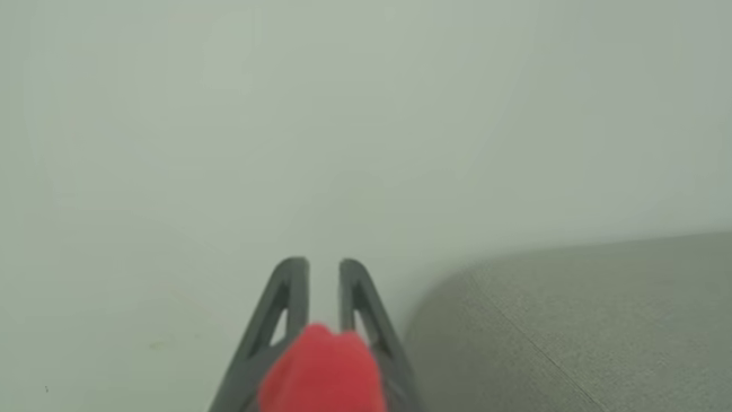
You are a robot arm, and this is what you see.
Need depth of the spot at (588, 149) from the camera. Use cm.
Close to 79.4 centimeters.

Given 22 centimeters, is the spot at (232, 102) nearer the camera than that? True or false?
False.

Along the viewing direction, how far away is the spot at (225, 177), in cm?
Looks like 55.7 centimeters.

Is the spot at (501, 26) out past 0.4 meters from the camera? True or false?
True.

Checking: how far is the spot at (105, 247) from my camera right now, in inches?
Looks like 20.7 inches.

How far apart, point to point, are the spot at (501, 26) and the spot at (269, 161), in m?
About 0.291 meters, straight-line.

